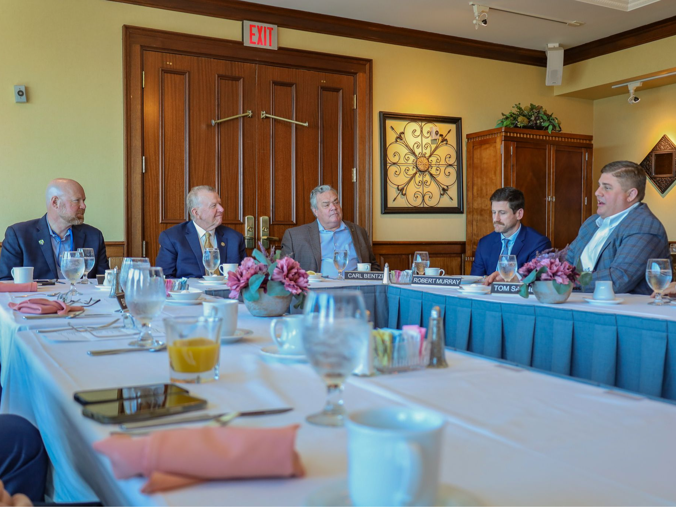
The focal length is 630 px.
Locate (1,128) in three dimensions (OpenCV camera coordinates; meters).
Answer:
(-2.33, -0.87, 4.38)

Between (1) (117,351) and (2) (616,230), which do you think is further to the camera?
(2) (616,230)

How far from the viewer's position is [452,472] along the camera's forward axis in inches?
26.9

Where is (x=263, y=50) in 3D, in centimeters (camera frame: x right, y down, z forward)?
(-62, -168, 524)

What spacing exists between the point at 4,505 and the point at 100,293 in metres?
2.02

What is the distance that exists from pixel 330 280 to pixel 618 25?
4102mm

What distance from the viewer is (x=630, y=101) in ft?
19.3

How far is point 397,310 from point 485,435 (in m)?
2.24

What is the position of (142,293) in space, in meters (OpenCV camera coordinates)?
(-0.41, 0.08, 1.32)

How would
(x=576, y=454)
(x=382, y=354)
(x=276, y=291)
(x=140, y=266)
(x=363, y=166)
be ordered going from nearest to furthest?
(x=576, y=454)
(x=382, y=354)
(x=140, y=266)
(x=276, y=291)
(x=363, y=166)

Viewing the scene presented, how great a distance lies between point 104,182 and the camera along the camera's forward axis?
4.71 metres

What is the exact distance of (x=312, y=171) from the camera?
18.1 ft

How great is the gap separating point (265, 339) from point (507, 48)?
5562 millimetres

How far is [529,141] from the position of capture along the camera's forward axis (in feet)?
19.4

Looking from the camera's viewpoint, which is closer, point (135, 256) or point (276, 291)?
point (276, 291)

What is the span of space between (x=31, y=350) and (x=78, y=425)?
0.60 m

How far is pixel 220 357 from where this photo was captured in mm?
1221

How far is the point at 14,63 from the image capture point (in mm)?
4398

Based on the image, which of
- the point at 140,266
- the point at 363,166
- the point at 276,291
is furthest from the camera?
the point at 363,166

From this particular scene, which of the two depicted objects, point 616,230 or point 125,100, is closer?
point 616,230

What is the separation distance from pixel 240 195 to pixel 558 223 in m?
3.12

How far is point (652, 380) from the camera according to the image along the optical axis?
6.38 ft

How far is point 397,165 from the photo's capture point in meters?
5.86
